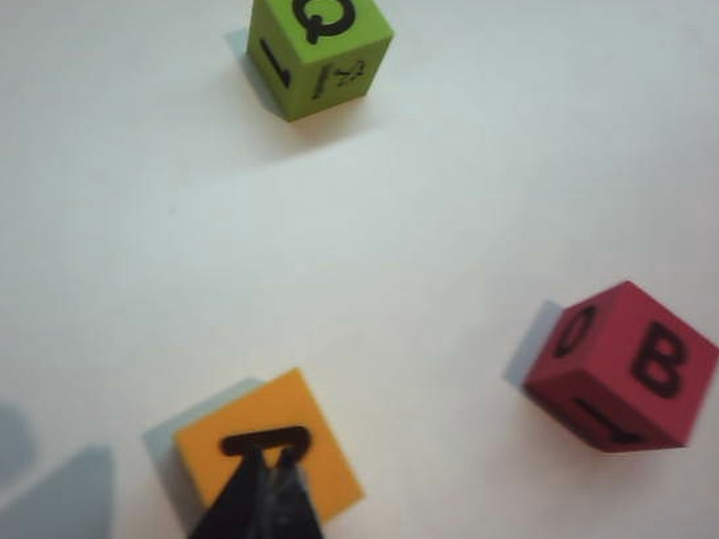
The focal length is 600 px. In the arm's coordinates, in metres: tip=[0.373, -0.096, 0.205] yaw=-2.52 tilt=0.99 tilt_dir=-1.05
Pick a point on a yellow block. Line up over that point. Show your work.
Yellow block: pixel (282, 402)
Spot straight below the gripper: (239, 513)
Error right in the image ≈ 0.011 m
Error up in the image ≈ 0.034 m
Image right, in the arm's axes = (cos(yaw), sin(yaw)) = (cos(-2.52), sin(-2.52)) = (-0.813, -0.582)
Image up, in the arm's axes = (-sin(yaw), cos(yaw)) = (0.582, -0.813)
Move = error right × image right + error up × image up = 0.011 × (-0.813, -0.582) + 0.034 × (0.582, -0.813) = (0.011, -0.034) m
New position = tip + move = (0.373, -0.096) + (0.011, -0.034) = (0.384, -0.130) m
Length of the move = √(0.011² + (-0.034)²) = 0.036 m
Lined up before the move (within 0.02 m)? 0.036 ≥ 0.02, so no
